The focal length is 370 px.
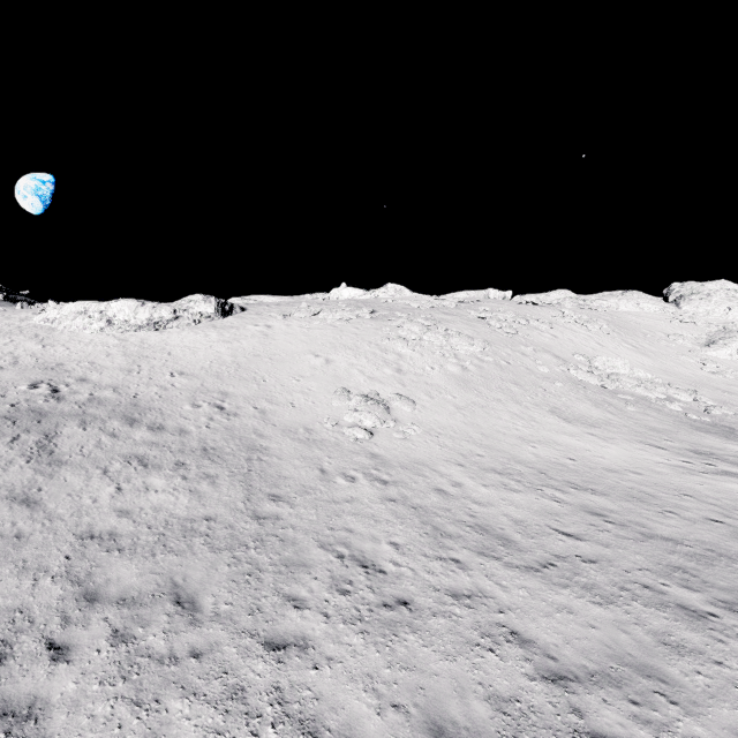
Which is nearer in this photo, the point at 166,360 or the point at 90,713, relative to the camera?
the point at 90,713

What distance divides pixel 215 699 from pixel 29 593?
468 cm

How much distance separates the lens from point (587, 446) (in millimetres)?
17500

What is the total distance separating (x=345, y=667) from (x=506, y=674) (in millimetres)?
2944

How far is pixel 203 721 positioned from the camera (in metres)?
5.60

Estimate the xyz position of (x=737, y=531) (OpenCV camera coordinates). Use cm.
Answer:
(1176, 517, 1177)

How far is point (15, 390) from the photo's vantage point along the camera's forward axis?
55.1ft

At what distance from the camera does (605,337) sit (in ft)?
123

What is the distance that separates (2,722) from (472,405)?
62.4 feet

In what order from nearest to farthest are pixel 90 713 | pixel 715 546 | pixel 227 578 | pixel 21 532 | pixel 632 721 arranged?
pixel 90 713, pixel 632 721, pixel 227 578, pixel 21 532, pixel 715 546

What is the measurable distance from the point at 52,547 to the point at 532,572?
11.7m

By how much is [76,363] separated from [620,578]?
2662 centimetres

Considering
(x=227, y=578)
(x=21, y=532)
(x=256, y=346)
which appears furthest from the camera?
(x=256, y=346)

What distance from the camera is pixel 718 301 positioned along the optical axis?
52188 millimetres

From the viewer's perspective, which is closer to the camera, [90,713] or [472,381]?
[90,713]

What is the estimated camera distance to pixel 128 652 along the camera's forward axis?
257 inches

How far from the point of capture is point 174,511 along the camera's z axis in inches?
414

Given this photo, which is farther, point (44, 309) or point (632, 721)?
point (44, 309)

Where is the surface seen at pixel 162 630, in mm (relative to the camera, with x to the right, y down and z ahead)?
(-3920, 4946, 6988)

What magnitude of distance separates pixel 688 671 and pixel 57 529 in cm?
1416

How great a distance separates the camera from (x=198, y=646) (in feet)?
22.1

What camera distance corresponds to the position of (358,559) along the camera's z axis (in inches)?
368

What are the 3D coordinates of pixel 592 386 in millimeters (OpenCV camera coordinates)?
(15004, 1202, 24812)
